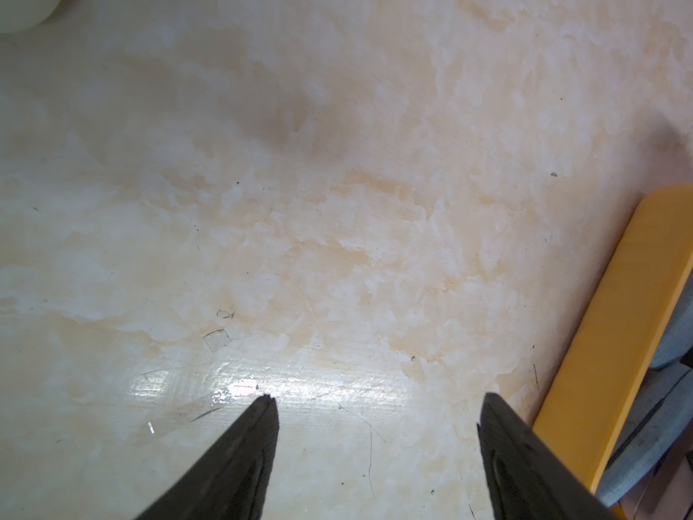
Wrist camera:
What lateral offset do the fingertips have to make up to be aligned with the yellow-orange plastic tub at (588, 401)? Tell me briefly. Looks like 19.0 centimeters to the right.
find the forward offset of the yellow-orange plastic tub at (588, 401) from the fingertips along the gripper's pointing direction
Tell me briefly. Around 11.0 centimeters to go.
